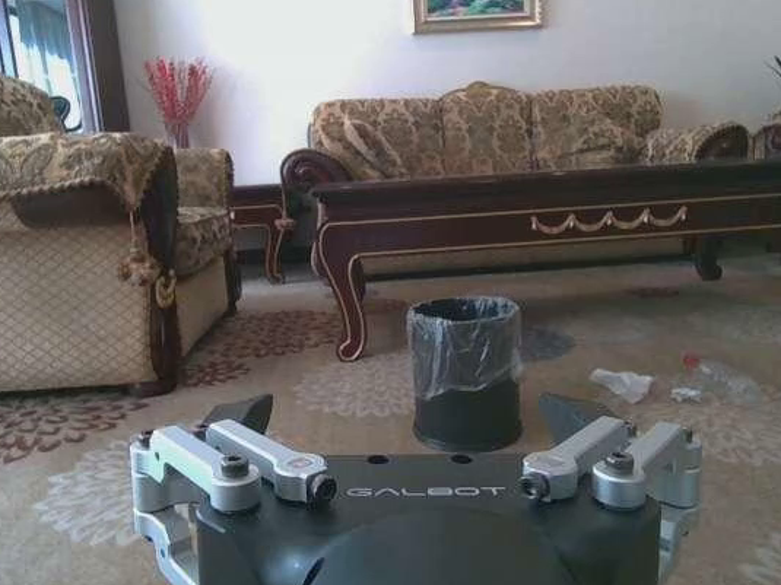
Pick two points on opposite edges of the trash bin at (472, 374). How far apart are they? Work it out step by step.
Actual size ~ 20.1 cm
Edge pixels: (414, 375), (519, 374)
Apparent size = sqrt((519 - 414)**2 + (375 - 374)**2) = 105 px
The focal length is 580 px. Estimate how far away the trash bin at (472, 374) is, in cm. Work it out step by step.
Distance from the camera = focal length * actual size / apparent size = 580 * 20.1 / 105 = 111.0 cm
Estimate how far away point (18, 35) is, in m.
3.080
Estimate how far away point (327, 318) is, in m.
2.196
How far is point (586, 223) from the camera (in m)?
1.644
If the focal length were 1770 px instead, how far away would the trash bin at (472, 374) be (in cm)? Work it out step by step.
Distance from the camera = focal length * actual size / apparent size = 1770 * 20.1 / 105 = 338.8 cm
